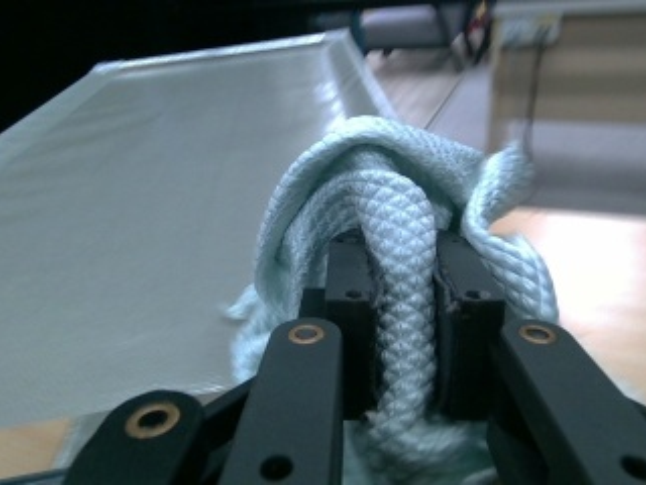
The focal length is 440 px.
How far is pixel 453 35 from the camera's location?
3079mm

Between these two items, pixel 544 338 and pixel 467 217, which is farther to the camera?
pixel 467 217

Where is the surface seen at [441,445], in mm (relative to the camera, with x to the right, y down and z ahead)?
(22, 37, 79)

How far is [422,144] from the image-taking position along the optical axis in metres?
0.095

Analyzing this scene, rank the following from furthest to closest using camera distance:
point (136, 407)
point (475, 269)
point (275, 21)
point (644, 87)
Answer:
1. point (275, 21)
2. point (644, 87)
3. point (475, 269)
4. point (136, 407)

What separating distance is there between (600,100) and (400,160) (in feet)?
5.186

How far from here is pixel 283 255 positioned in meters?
0.111

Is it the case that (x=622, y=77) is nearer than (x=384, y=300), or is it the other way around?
(x=384, y=300)

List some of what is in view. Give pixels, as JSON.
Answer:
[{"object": "rope", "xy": [392, 231]}]

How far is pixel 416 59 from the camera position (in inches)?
139.69

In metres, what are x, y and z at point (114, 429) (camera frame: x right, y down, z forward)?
(-0.026, 0.023, 0.057)

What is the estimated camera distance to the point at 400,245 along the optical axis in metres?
0.089

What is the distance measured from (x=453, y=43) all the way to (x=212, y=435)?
3.855 metres

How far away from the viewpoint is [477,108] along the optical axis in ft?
8.235

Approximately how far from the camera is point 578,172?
1.815m

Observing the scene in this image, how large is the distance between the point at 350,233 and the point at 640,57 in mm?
1580

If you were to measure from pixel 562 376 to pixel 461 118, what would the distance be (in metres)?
2.574

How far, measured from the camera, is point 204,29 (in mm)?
1369
